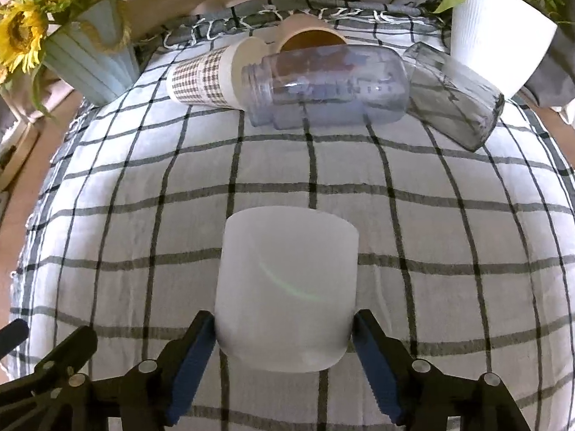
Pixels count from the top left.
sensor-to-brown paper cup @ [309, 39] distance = 17.2 centimeters
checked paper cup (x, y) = [206, 79]
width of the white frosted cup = 5.9 centimeters
